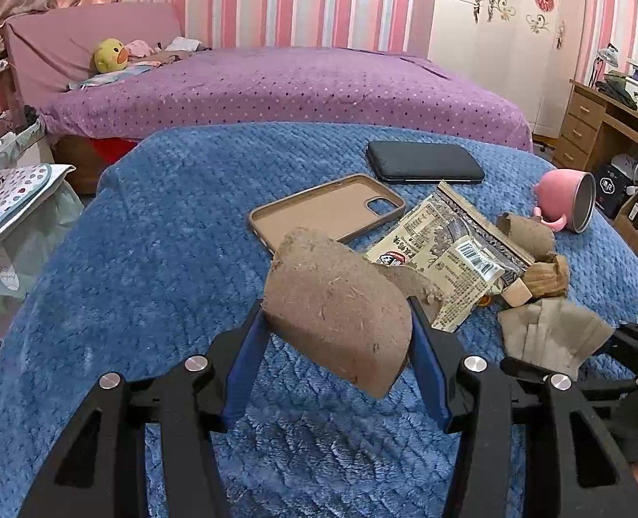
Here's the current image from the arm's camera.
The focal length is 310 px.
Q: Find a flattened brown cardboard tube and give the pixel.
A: <334, 306>
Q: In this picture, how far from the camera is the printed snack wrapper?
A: About 7.5 inches.
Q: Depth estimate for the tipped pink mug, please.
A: About 10.3 inches.
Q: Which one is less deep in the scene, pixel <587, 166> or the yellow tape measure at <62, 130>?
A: This image doesn't seem to have a yellow tape measure in it.
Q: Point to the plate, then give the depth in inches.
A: I can't spot any plate.
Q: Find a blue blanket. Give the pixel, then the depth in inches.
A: <136, 272>, 8.5 inches
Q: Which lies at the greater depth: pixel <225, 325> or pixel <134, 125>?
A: Pixel <134, 125>.
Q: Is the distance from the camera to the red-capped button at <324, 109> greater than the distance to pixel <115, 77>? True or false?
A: I don't see a red-capped button.
